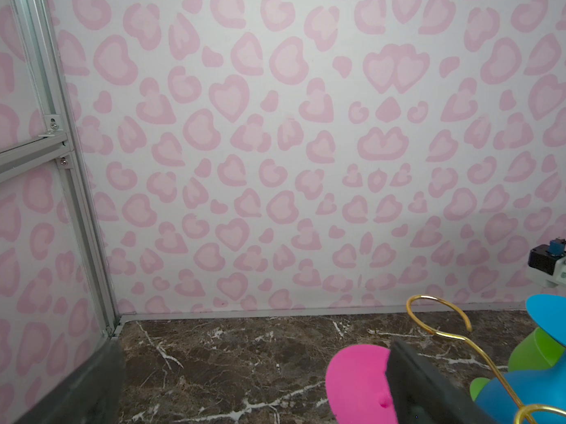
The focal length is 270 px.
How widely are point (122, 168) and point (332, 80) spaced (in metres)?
0.428

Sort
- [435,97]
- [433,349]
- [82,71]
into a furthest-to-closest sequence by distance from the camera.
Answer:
1. [433,349]
2. [435,97]
3. [82,71]

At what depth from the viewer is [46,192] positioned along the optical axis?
0.424 meters

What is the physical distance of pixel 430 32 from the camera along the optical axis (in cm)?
50.0

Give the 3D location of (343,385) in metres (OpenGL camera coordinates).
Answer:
(0.040, -0.111, -0.199)

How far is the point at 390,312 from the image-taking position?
692 mm

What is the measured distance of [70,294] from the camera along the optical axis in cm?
49.5

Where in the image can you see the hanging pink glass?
(359, 387)

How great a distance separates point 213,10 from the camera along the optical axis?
1.404 feet

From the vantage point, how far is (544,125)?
0.600 m

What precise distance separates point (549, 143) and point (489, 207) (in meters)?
0.154

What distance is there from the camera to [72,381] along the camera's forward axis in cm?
7.0

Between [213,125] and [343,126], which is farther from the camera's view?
[343,126]

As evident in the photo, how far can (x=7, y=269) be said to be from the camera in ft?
1.166

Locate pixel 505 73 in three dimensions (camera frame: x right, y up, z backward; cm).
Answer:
(40.7, 24.2, -54.9)

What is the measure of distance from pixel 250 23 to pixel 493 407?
0.565m

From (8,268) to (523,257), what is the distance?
1035 millimetres
